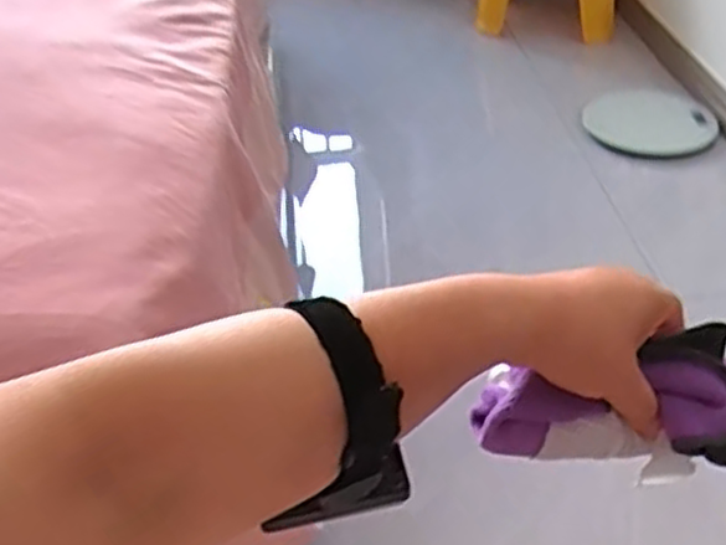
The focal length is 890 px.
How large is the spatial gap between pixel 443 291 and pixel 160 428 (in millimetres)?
132

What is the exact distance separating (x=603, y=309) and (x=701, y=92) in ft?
5.185

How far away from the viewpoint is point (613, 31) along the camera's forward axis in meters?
2.142

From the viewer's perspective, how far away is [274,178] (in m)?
1.130

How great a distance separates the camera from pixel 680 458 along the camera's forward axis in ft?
1.549

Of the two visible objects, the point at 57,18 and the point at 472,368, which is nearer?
the point at 472,368

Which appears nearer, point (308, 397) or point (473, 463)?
point (308, 397)

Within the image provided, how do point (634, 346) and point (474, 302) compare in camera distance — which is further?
point (634, 346)

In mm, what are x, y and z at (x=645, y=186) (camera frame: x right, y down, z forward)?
(548, -167, 1675)

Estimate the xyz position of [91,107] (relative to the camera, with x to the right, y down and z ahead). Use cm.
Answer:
(-22.3, -13.6, 76.7)

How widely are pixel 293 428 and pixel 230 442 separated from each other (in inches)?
1.04

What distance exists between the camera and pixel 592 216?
167.9 cm

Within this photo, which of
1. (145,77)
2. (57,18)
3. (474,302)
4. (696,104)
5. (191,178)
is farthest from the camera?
(696,104)

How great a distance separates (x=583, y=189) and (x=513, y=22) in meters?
0.584

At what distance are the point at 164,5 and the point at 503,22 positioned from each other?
49.26 inches

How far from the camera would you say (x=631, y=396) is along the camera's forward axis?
17.54 inches

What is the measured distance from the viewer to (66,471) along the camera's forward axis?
0.294 metres

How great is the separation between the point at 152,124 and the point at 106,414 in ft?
1.583

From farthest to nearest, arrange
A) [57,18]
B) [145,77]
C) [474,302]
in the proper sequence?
[57,18] → [145,77] → [474,302]

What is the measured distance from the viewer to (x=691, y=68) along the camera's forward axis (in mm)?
1842

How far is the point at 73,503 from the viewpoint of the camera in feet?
0.973

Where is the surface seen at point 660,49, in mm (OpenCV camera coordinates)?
(709, -534, 2056)

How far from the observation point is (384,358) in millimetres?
367
